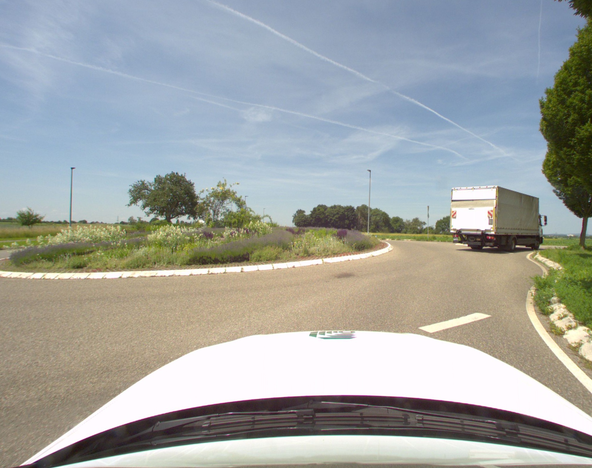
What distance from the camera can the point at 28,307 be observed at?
6202mm

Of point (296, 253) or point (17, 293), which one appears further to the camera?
point (296, 253)

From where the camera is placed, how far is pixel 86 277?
938cm

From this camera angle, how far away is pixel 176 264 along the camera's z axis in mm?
10320

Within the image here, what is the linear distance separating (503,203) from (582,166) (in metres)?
5.37

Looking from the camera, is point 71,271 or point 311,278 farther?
point 71,271

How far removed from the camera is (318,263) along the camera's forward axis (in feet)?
34.8

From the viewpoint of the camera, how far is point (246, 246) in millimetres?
11309

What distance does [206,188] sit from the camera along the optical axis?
19.9m

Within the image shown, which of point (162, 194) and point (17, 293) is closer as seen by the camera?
point (17, 293)

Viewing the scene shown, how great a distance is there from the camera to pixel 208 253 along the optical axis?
1042 cm

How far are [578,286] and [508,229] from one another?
1184cm

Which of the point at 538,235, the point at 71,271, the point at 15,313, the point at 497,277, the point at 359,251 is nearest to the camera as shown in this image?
the point at 15,313

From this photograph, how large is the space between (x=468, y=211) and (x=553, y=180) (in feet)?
20.1

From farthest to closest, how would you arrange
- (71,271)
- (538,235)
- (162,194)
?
(162,194) > (538,235) > (71,271)

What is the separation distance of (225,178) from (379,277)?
15.5m

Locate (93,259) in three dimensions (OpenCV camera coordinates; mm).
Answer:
(-7189, 892, 11135)

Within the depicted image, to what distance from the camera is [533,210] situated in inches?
657

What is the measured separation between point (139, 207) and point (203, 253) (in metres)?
57.5

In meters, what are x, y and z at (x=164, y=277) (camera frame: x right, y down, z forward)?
(-3.87, 1.27, 9.02)

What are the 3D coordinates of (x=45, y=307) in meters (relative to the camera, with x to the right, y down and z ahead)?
(-4.76, 1.39, 6.09)

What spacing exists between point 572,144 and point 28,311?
618 inches

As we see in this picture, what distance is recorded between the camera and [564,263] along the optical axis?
874 cm
